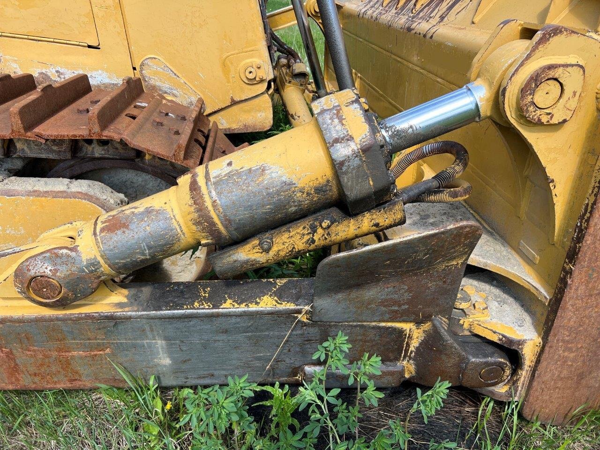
Question: Given the coiled hydraulic hose @ (439, 180) and pixel (21, 0), return the one farther from the camera.
Answer: pixel (21, 0)

Question: How far back from the lens is the chrome piston rod @ (433, 117) in metres? A rough figure will do. Leave out the unit.
Answer: 1.8

Question: How much distance separates the camera from pixel (446, 276) in metres? A rough figure will do. Leave out the unit.
Answer: 1.9

Question: the depth at pixel (171, 379) in metres? A rough figure will do. Leave out the unit.
Answer: 2.1

Question: Depth estimate for pixel (185, 378), please. (Unit: metres) A rough figure will do. Leave out the unit.
Answer: 2.1

